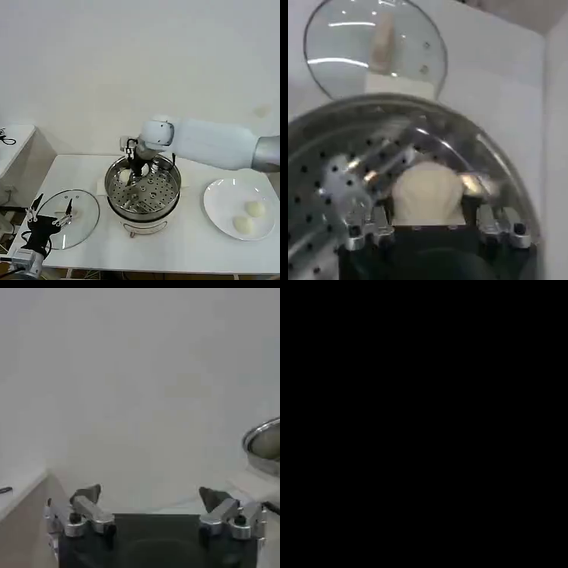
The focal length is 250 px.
How far into the scene is the baozi at <428, 196>, counting from the camera?
(A) 11.9 cm (B) 4.8 cm (C) 18.8 cm (D) 7.5 cm
C
How far from the camera would you say pixel <309, 171> is?
(A) 26.6 cm (B) 13.5 cm
A
Report the depth value at pixel <474, 170>.
(A) 29.6 cm (B) 21.0 cm (C) 58.6 cm (D) 41.6 cm
A
What's farther from the viewpoint: pixel <554, 61> or pixel <440, 145>?
(A) pixel <440, 145> (B) pixel <554, 61>
B
i need the depth for pixel <504, 146>
(A) 6.0 cm (B) 25.6 cm (C) 52.8 cm (D) 12.4 cm
C
How far is it from the baozi at <428, 196> over to pixel <323, 144>?
(A) 15.3 cm (B) 31.8 cm
A
From the viewpoint of this shot, is pixel <421, 255> under 20 cm away?
(A) Yes (B) No
A
How far do you reckon pixel <474, 170> is from pixel <504, 146>?
(A) 12.2 cm (B) 25.6 cm
B
